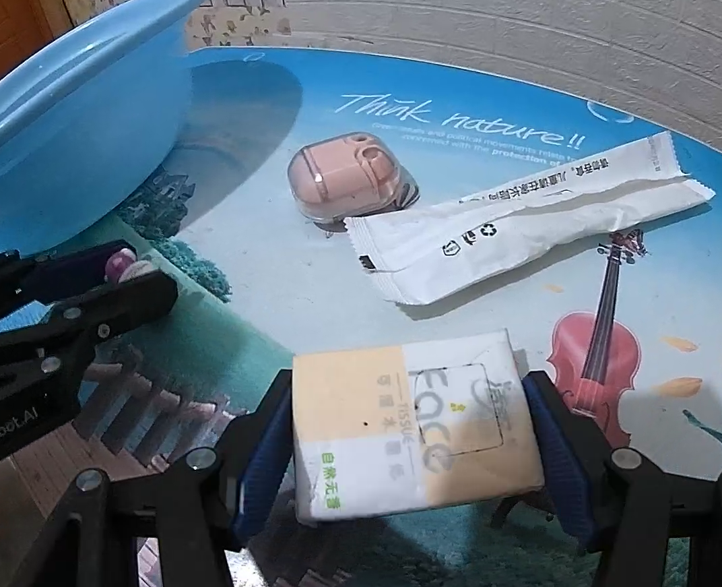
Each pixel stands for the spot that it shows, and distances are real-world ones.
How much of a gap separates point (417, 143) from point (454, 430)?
0.16 m

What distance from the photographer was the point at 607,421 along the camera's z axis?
11.5 centimetres

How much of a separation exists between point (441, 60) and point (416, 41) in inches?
2.47

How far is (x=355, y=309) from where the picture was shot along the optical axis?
15.6 centimetres

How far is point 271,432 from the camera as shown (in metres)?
0.09

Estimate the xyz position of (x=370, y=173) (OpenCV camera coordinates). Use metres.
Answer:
(0.003, -0.050, 0.166)

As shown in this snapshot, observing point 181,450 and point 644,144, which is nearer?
point 181,450

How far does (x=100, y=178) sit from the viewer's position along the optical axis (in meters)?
0.18

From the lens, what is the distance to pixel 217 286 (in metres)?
0.17

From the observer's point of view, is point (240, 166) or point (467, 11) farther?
point (467, 11)

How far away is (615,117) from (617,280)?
14.2cm

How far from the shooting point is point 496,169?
0.19 metres

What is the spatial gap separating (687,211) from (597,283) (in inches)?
3.29

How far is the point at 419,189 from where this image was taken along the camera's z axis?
190mm

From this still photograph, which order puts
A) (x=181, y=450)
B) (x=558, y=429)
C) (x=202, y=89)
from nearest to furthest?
(x=558, y=429), (x=181, y=450), (x=202, y=89)

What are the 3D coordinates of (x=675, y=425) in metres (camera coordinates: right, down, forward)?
(0.108, 0.049, 0.108)

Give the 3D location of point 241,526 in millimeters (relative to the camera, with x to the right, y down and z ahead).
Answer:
(-25, 45, 69)

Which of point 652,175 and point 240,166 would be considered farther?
point 240,166

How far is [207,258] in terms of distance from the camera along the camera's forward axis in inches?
7.18

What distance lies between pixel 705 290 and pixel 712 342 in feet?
0.09

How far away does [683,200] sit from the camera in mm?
151

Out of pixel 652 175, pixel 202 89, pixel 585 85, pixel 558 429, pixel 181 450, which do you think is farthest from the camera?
pixel 585 85

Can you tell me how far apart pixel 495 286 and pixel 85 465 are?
0.18 metres
